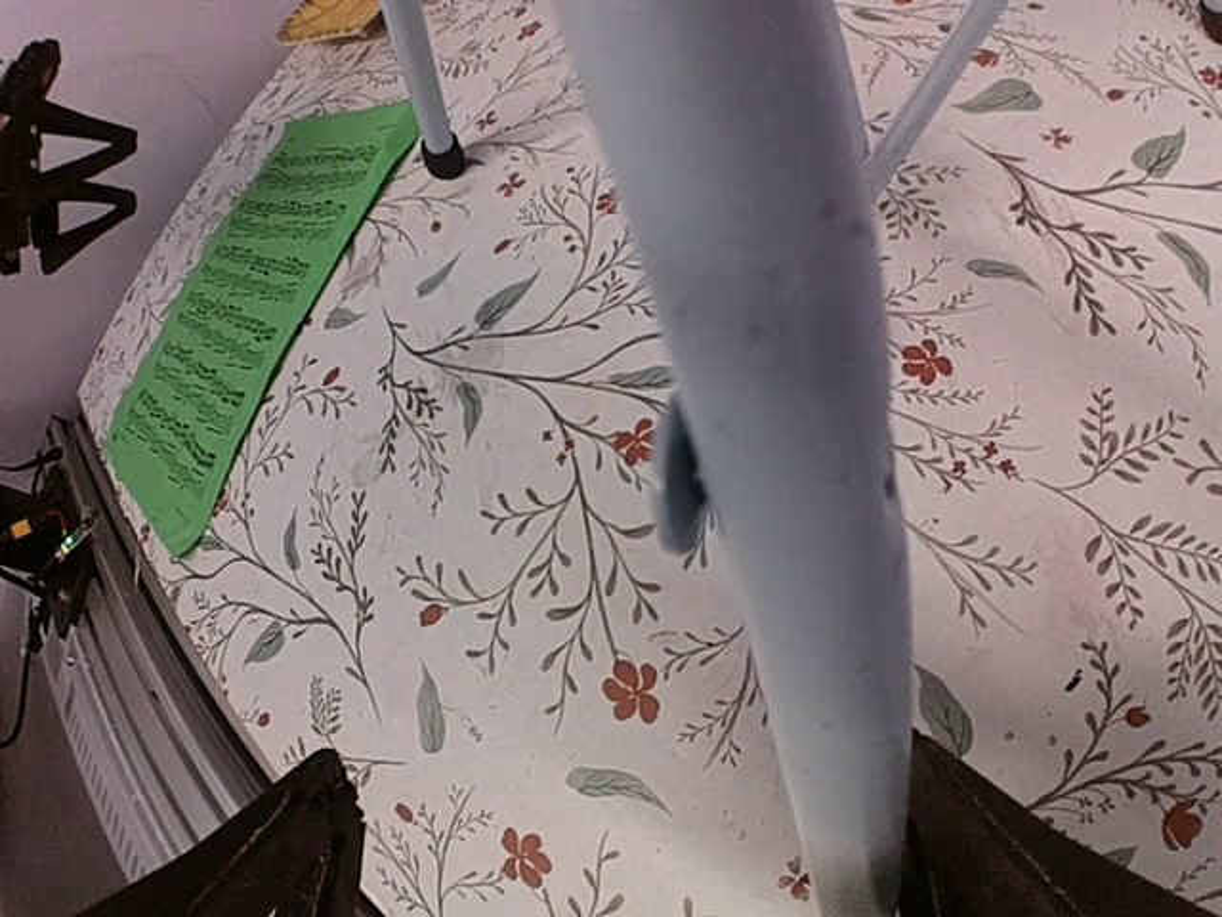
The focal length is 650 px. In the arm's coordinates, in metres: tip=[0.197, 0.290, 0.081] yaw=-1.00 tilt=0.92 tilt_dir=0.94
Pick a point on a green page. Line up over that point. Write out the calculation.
Green page: at (184, 415)
Going straight down, the gripper lands at: (746, 753)
Error right in the picture: about -0.326 m
Error up in the picture: about 0.174 m
Picture right, in the arm's axes = (cos(yaw), sin(yaw)) = (cos(-1.00), sin(-1.00)) = (0.540, -0.841)
Picture up, in the arm's axes = (-sin(yaw), cos(yaw)) = (0.841, 0.540)
Move = error right * picture right + error up * picture up = -0.326 * (0.540, -0.841) + 0.174 * (0.841, 0.540) = (-0.030, 0.368) m
Target = tip + move = (0.197, 0.290) + (-0.030, 0.368) = (0.167, 0.658) m
Length of the move = sqrt((-0.030)^2 + 0.368^2) = 0.369 m
Lined up before the move (within 0.02 m)? 0.369 >= 0.02, so no
